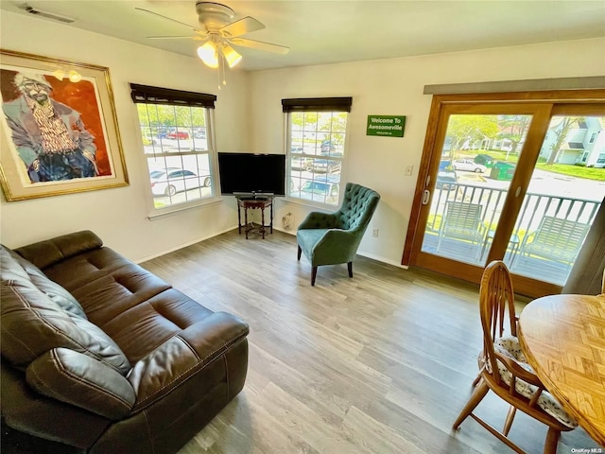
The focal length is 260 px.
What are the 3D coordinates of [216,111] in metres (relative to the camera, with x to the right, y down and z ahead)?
(-1.17, -1.58, 3.49)

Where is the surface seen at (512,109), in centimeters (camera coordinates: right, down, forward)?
(190, -106, 230)

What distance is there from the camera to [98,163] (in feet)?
8.32

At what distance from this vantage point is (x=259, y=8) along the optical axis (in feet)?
5.48

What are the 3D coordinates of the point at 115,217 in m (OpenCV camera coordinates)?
(-2.03, -0.11, 2.78)

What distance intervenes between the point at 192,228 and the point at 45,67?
6.82 ft

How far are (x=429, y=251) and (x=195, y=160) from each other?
321 cm

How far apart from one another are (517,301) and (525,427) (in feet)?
4.98

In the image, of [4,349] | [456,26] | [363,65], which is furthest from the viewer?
[363,65]

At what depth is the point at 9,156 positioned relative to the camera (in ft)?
6.66

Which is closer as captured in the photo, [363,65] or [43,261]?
[43,261]

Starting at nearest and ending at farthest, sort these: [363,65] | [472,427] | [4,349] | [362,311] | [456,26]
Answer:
[4,349]
[472,427]
[456,26]
[362,311]
[363,65]

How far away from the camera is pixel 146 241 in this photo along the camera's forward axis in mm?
3100

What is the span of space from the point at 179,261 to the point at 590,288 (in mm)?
3970

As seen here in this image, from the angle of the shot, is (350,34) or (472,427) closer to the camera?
(472,427)

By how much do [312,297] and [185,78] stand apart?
2.94 metres

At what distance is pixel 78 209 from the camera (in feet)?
8.19

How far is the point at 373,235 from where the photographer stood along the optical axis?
3309 millimetres

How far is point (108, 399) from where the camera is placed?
0.91m

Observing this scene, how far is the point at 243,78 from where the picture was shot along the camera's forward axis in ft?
12.2

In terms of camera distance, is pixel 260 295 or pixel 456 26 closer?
pixel 456 26

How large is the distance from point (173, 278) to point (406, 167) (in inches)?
112

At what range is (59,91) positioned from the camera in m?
2.17
